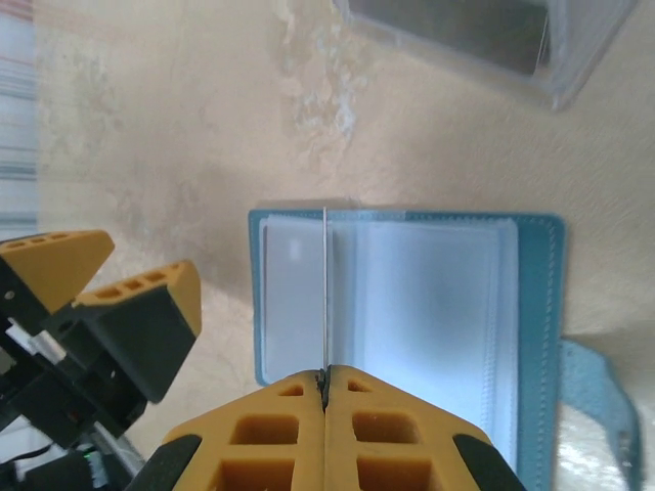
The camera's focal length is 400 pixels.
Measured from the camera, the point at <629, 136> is twelve centimetres away.
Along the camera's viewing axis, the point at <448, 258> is sixteen centimetres out.
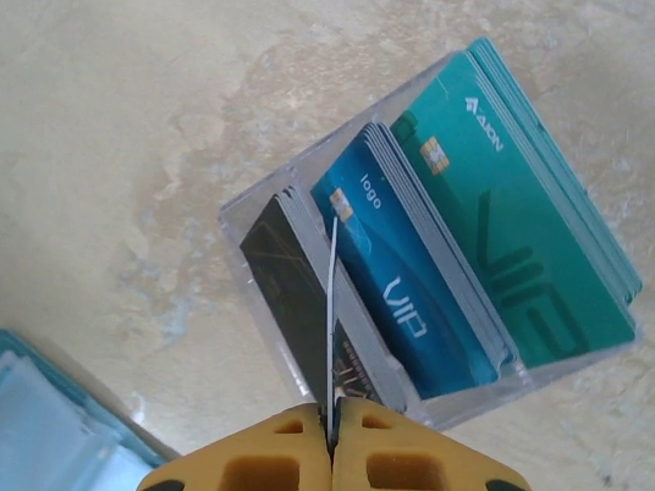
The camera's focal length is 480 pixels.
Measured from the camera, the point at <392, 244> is sixteen centimetres away.
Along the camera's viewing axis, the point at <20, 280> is twenty-four centimetres out.
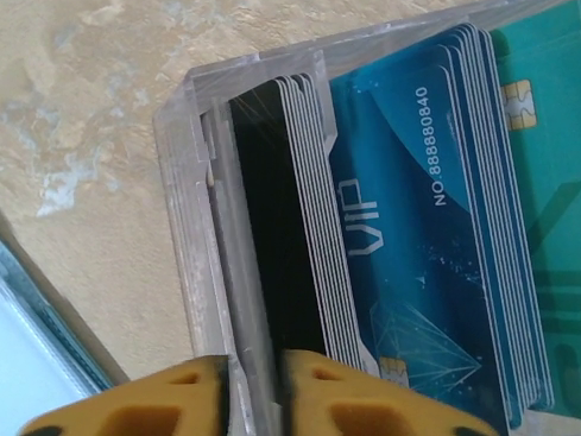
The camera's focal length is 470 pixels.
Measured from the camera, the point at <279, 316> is twelve centimetres away.
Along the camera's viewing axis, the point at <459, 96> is ten centimetres out.
